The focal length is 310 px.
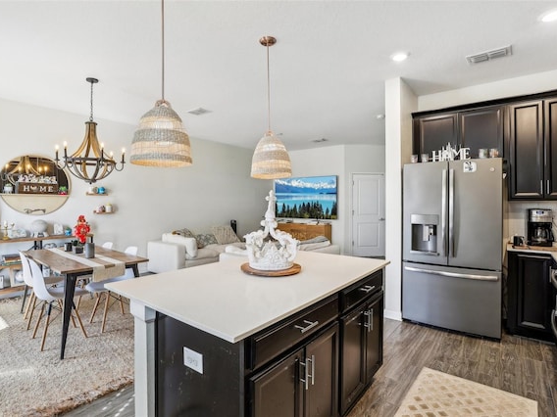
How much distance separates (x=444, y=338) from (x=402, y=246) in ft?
3.28

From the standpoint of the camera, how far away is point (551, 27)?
100 inches

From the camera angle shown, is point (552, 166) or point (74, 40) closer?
point (74, 40)

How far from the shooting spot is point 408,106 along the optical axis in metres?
3.76

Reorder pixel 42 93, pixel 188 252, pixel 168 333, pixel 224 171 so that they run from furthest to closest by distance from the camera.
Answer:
pixel 224 171 > pixel 188 252 > pixel 42 93 > pixel 168 333

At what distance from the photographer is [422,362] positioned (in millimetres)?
2648

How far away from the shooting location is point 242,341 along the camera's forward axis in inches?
45.9

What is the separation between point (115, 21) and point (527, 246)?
434cm

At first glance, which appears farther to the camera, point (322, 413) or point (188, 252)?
point (188, 252)

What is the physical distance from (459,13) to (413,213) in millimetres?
1873

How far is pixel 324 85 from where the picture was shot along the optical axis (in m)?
3.75

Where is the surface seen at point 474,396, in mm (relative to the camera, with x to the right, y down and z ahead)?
(1373, 1329, 2196)

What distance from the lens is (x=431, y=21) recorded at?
2408 millimetres

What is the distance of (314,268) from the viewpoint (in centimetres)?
221

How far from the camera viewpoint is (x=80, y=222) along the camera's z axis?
11.7 feet

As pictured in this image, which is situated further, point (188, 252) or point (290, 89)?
point (188, 252)

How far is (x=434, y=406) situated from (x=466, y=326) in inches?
54.4

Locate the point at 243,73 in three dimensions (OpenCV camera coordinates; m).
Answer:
(-0.39, -1.49, 3.35)

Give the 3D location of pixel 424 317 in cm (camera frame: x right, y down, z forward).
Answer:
(158, 119, 338)

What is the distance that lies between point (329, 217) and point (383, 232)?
142 centimetres

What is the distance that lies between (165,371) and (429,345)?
100 inches

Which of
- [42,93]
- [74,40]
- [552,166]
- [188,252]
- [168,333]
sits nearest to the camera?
[168,333]

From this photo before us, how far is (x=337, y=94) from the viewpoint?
13.3 feet
